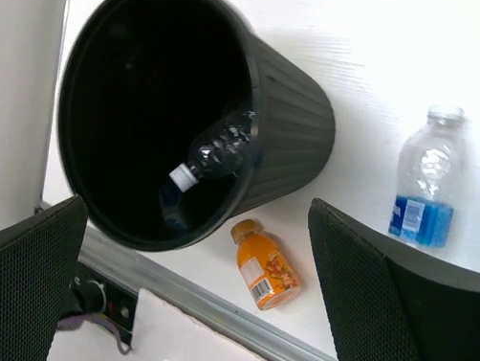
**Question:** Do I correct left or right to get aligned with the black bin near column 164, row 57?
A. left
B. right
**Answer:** A

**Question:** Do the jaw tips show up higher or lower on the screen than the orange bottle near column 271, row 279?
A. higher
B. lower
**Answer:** A

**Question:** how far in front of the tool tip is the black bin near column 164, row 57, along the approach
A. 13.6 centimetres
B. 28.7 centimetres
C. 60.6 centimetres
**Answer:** B

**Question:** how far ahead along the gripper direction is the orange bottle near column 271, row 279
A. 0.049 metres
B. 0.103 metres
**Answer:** B

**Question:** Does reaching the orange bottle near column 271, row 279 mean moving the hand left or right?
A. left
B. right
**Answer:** B

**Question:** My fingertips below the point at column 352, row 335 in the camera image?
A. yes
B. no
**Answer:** B

